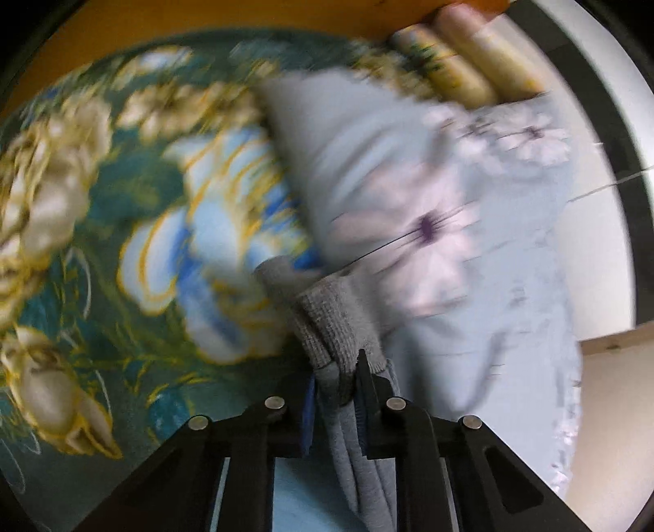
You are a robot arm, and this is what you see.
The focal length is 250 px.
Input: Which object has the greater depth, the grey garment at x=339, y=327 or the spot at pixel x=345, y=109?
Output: The spot at pixel x=345, y=109.
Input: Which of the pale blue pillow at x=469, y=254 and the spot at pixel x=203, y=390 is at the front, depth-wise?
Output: The spot at pixel x=203, y=390.
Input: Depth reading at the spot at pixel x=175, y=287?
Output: 15.5 cm.
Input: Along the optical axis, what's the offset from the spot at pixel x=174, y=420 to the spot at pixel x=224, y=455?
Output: -6.9 cm.
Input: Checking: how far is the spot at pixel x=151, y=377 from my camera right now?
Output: 13.2 cm.
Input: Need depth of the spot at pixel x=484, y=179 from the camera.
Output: 28.1 cm.
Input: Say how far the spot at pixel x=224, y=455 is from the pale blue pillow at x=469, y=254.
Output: 25.0 cm.
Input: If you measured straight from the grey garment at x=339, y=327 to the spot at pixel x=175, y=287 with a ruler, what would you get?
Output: 12.3 cm.
